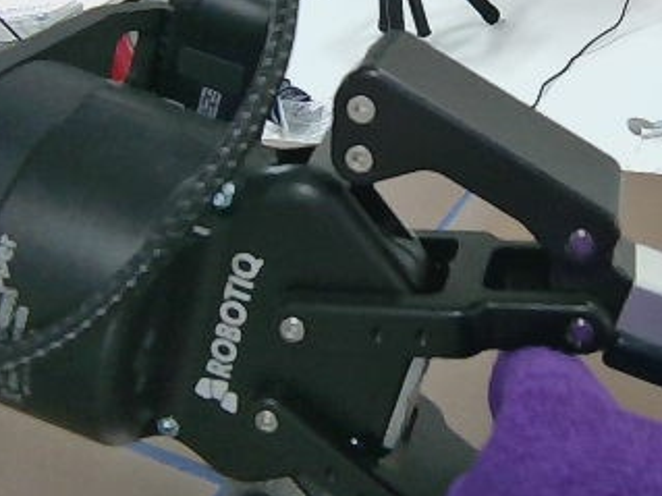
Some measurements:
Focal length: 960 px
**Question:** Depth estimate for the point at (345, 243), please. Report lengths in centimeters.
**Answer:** about 22.2 cm

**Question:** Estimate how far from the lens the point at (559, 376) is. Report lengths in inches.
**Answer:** about 7.8 in

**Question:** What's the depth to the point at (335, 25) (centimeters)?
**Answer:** about 162.8 cm

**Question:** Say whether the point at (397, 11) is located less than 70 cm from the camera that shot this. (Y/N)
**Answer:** N

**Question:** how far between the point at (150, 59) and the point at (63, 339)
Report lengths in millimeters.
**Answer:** about 93 mm

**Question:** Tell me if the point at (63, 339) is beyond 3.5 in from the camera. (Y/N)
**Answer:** Y

